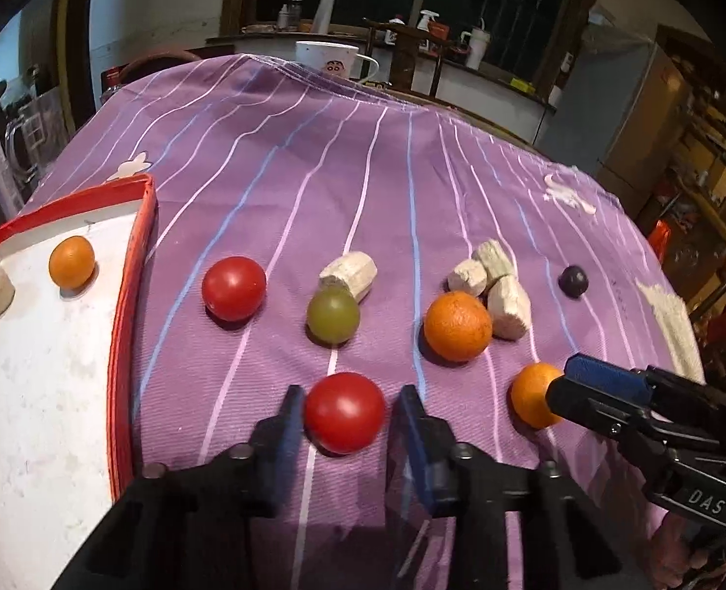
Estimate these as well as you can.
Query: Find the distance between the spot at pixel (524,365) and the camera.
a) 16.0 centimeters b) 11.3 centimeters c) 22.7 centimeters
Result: a
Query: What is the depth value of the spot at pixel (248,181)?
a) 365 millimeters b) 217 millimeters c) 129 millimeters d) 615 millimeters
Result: b
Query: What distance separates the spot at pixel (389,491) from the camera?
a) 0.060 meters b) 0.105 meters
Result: b
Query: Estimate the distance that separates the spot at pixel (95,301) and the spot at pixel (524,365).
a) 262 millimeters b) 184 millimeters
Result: a
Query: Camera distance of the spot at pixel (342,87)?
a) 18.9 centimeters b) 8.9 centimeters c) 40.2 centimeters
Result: c
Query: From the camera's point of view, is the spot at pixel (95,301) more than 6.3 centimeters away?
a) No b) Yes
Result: b
